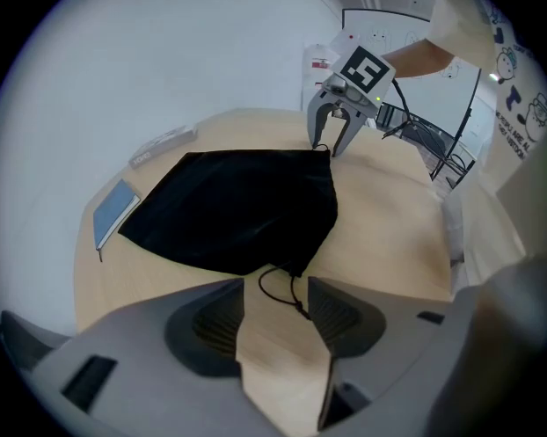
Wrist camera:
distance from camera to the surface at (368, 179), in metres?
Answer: Depth: 0.198 m.
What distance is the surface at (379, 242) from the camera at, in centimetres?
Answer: That's 13.1 cm.
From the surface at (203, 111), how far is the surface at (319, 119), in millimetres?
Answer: It's about 722 mm.
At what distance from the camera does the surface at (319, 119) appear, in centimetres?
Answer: 21.1 cm.
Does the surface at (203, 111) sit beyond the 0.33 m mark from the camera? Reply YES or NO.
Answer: YES
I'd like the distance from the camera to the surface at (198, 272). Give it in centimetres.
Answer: Approximately 13.0 cm.
